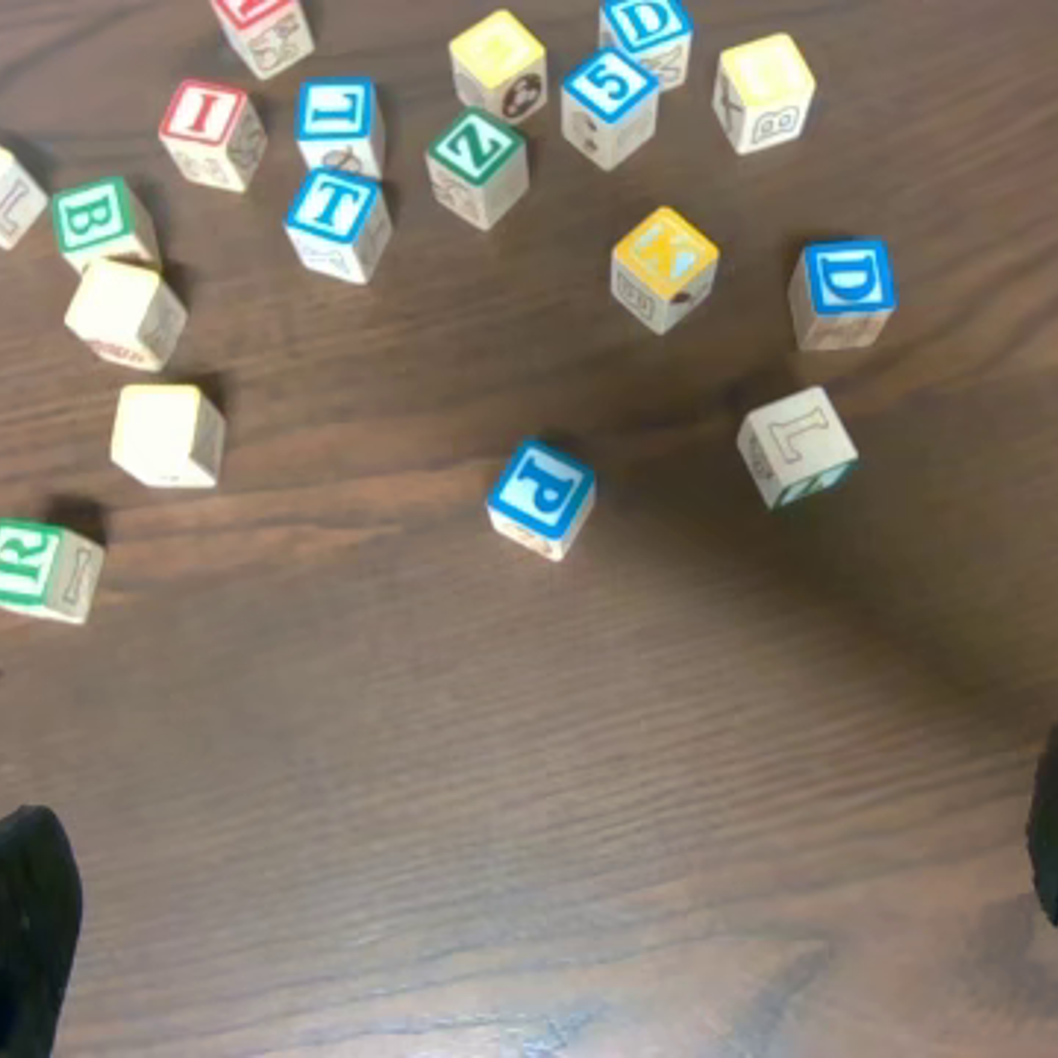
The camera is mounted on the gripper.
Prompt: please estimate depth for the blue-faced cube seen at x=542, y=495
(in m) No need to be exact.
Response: 0.34 metres

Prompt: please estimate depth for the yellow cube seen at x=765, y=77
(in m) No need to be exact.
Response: 0.39 metres

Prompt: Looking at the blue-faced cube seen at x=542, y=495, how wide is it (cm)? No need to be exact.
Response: 3 centimetres

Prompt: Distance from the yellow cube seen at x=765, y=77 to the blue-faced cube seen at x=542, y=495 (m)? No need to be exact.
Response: 0.20 metres

